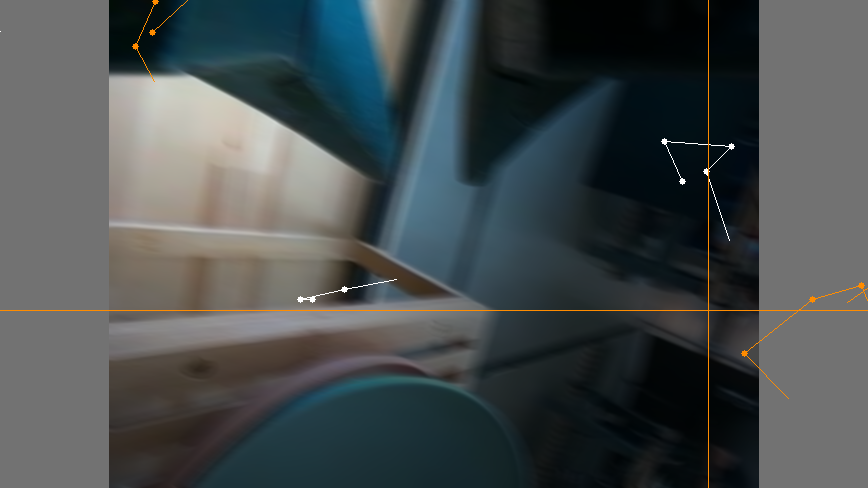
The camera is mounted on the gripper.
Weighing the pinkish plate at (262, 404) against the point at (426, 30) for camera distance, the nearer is the pinkish plate at (262, 404).
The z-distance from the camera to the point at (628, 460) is 3.0m.
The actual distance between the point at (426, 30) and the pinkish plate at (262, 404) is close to 0.3m.
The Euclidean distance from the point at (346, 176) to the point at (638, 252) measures 3.0m.
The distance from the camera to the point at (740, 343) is 4.6m.
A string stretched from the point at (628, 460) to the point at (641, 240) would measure 1.6m.
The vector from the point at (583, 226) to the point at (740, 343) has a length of 3.2m.
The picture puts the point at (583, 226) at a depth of 2.9m.
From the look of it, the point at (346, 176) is 0.4m from the camera.
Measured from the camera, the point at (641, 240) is 3.0m away.
